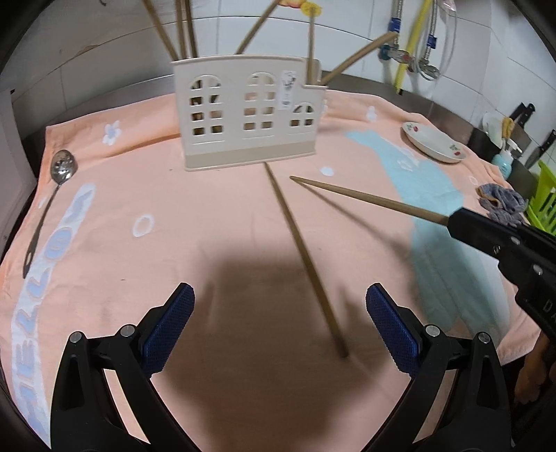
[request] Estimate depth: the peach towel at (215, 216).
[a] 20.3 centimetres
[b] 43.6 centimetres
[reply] [a]
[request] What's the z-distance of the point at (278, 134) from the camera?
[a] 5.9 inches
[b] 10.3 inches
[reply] [b]
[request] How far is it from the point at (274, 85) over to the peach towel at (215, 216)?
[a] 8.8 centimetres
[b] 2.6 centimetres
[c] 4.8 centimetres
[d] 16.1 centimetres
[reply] [d]
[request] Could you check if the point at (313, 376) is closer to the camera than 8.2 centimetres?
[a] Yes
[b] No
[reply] [b]
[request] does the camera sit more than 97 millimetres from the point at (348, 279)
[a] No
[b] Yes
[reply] [b]
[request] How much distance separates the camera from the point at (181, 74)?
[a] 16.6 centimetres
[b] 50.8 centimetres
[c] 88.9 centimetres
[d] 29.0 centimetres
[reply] [a]
